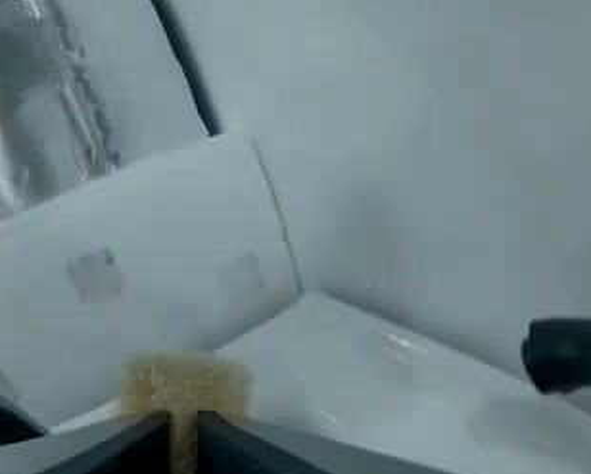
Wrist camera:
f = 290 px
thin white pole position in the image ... Not in this picture.
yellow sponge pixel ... (185, 380)
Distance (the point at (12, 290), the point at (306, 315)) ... 34.7 cm.
